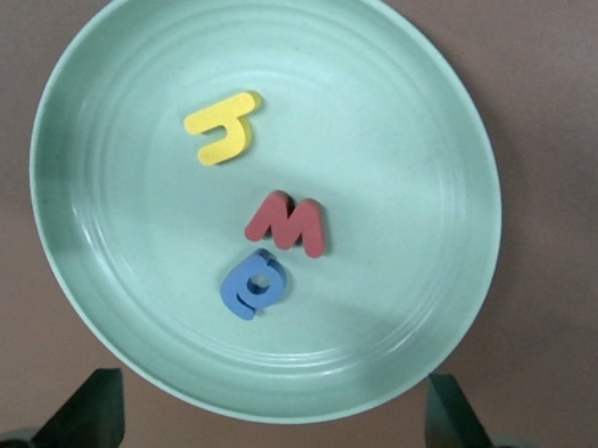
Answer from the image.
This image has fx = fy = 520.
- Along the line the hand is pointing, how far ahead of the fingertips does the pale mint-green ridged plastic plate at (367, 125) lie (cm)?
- 5.7 cm
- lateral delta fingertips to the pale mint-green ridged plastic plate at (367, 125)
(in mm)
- Right by 35 mm
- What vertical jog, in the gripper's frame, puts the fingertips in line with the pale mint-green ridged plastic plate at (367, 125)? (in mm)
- Up by 90 mm
